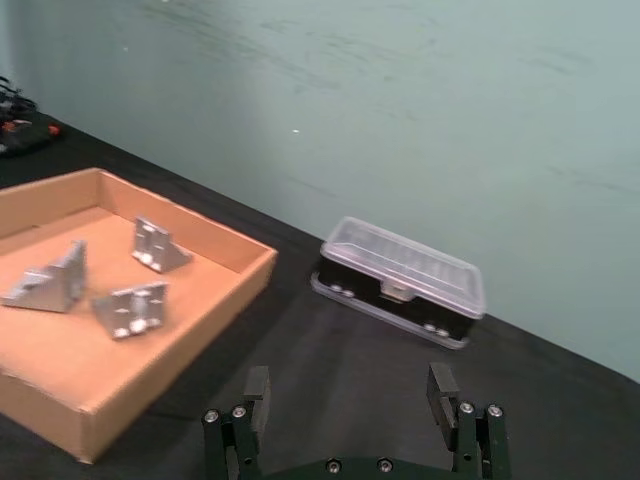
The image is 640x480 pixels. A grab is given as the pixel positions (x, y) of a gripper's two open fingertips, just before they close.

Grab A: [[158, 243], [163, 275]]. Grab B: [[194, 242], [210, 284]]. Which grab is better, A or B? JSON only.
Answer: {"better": "A", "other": "misses"}

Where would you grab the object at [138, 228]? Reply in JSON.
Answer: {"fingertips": [[103, 242], [206, 268]]}

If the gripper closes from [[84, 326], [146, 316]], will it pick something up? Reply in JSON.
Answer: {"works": false, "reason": "finger_hits_object"}

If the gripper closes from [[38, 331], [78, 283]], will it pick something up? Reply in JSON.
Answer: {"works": false, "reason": "misses"}

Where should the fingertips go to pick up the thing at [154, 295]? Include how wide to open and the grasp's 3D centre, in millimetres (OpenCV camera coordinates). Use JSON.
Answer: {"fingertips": [[93, 330], [176, 316]], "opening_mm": 53, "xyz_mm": [-123, 56, 266]}

